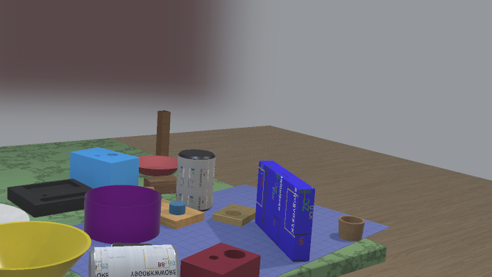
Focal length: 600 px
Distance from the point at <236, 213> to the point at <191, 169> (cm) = 12.2
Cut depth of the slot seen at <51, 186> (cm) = 0.8
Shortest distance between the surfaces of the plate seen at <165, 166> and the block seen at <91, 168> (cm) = 6.3
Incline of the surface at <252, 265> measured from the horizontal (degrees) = 90
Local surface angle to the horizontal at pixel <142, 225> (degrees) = 89
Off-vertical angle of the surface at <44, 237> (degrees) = 38
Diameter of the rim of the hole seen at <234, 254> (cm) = 3.3
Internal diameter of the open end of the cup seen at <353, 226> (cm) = 3.8
